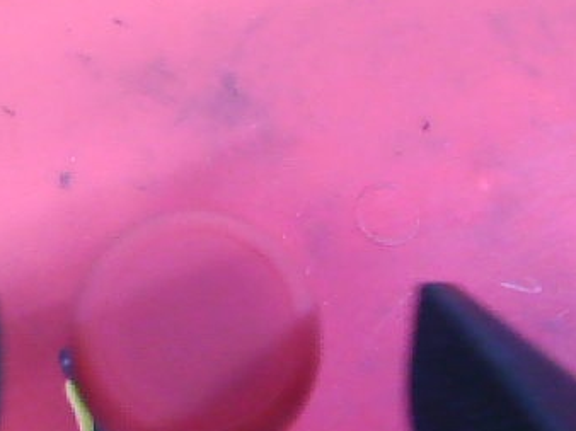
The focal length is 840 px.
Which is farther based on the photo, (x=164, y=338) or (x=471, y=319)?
(x=164, y=338)

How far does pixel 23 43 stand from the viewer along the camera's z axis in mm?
232

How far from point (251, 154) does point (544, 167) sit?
0.259ft

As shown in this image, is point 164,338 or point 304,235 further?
point 304,235

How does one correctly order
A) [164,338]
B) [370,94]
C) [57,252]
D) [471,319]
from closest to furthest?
[471,319]
[164,338]
[57,252]
[370,94]

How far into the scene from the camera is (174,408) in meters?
0.13

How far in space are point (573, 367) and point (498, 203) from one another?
0.04m

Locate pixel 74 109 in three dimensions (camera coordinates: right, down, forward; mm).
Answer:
(-59, -29, 227)

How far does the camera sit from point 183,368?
13.2cm

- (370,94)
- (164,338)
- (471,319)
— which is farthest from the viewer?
(370,94)

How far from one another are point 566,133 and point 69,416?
5.94 inches

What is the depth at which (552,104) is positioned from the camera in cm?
24.2

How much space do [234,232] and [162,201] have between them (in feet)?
0.28

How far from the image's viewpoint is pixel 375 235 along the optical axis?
0.22 m

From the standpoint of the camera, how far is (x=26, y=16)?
23.4 centimetres

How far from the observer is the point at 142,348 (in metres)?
0.13

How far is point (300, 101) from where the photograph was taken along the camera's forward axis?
23.4 cm

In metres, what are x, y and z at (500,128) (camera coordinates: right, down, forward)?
(0.058, -0.024, 0.237)

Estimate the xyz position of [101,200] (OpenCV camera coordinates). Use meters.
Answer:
(-0.049, -0.004, 0.219)

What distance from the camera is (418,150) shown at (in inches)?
9.15

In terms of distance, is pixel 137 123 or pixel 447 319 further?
pixel 137 123

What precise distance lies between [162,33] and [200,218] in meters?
0.11

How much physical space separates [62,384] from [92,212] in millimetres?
44
